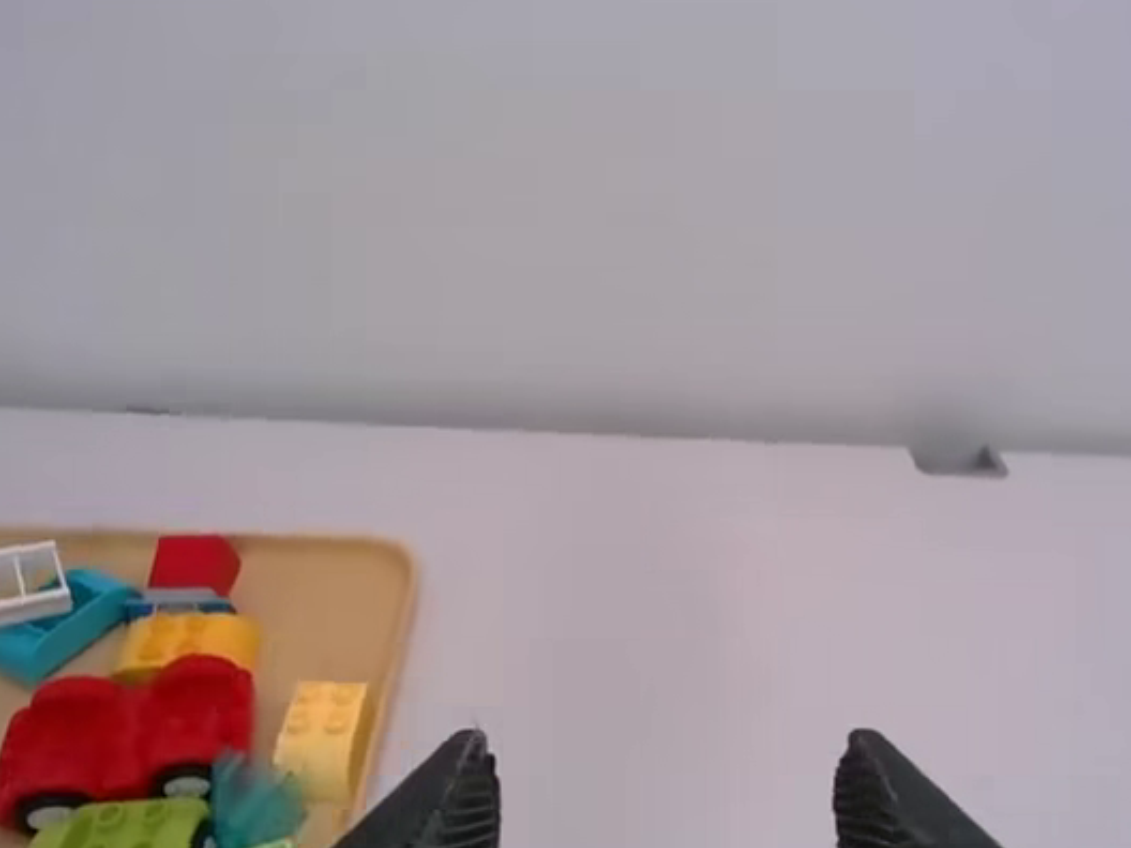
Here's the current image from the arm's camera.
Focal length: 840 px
The yellow block near 322,735 is approximately 3.6 cm in width.
Measured end to end, the yellow block near 322,735 is approximately 5.3 cm.
The yellow block near 322,735 and the orange-yellow block near 189,639 are 8.8 cm apart.
Along the camera's viewing axis, the yellow block near 322,735 is 36.0 cm out.
